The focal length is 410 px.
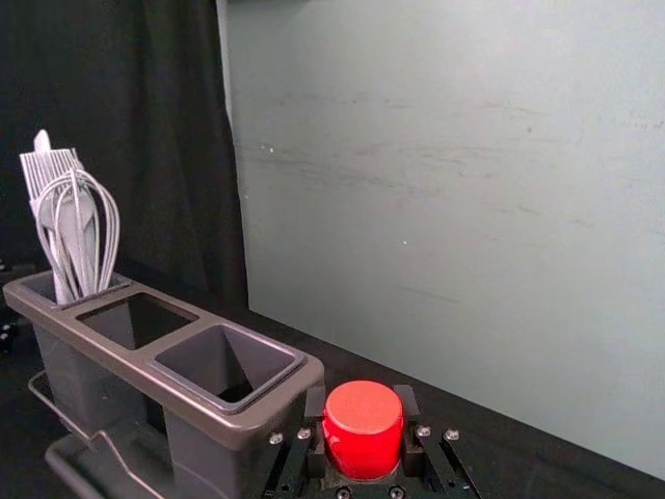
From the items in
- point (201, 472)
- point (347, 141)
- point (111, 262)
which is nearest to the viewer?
point (201, 472)

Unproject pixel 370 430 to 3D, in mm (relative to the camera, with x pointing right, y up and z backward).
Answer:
(12, -57, -128)

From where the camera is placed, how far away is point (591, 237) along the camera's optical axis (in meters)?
0.57

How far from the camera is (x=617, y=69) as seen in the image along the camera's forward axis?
1.659 feet

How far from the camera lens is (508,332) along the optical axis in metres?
0.69

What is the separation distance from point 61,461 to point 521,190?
24.80 inches

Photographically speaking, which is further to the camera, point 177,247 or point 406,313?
point 177,247

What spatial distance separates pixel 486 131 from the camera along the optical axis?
61.5 cm

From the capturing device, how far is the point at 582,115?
0.54 m

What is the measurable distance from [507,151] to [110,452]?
0.61 meters

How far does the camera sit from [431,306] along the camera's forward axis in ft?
2.49

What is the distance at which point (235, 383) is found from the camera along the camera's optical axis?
0.790 ft

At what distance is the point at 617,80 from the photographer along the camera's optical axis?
0.51m

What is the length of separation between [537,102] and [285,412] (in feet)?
1.86

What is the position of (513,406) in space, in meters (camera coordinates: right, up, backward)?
(0.323, -0.278, -0.720)

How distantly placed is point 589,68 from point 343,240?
1.599 feet

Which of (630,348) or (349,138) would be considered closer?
(630,348)

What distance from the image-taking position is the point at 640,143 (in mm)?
513

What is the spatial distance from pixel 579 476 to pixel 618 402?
0.37 meters

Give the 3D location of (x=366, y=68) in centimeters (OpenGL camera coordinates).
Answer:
(5.9, 31.2, -69.8)

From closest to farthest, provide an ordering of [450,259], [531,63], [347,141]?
1. [531,63]
2. [450,259]
3. [347,141]

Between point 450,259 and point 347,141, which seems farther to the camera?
point 347,141

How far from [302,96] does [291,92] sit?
2.9 cm
